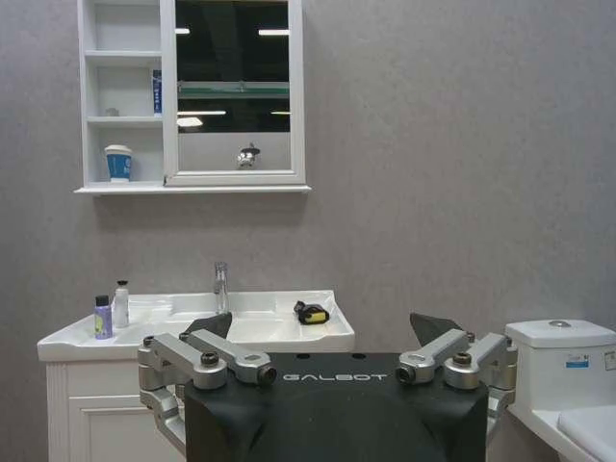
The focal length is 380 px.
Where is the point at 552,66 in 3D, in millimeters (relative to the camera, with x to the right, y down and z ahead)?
(980, -655, 1464)

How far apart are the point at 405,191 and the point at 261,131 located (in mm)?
590

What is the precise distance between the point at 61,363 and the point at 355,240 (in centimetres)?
99.9

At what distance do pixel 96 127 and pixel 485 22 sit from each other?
4.947ft

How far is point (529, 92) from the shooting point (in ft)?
4.812

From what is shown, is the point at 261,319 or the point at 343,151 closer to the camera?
the point at 261,319

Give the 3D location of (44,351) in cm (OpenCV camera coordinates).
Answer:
(-63.7, 29.2, 91.4)

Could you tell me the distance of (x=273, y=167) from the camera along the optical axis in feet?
4.372

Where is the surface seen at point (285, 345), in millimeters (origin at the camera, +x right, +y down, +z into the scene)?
(-45, 273, 916)

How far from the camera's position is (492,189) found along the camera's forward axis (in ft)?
4.819

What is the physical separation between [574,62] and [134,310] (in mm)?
1928

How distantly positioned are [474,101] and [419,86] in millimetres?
227

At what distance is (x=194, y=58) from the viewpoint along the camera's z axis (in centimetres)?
129.3

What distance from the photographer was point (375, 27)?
1415mm

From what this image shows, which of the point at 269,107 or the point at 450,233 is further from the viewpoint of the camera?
the point at 450,233

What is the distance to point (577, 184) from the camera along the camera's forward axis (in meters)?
1.489

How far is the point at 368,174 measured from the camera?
143.6 centimetres

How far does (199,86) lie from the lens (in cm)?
130.0

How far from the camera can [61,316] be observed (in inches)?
54.28

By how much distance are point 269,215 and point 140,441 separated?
0.812m

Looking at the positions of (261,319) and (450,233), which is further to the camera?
(450,233)
